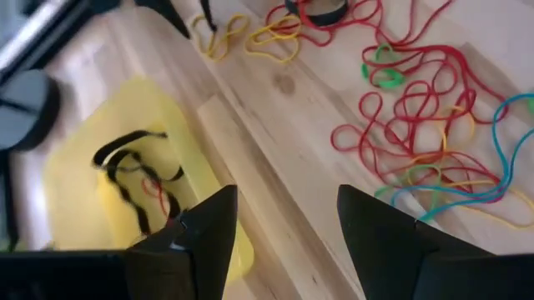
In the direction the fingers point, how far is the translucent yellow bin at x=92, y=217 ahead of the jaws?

20 cm

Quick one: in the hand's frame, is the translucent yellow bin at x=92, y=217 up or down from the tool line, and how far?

Down by 14 cm

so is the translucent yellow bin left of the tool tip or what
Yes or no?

Yes

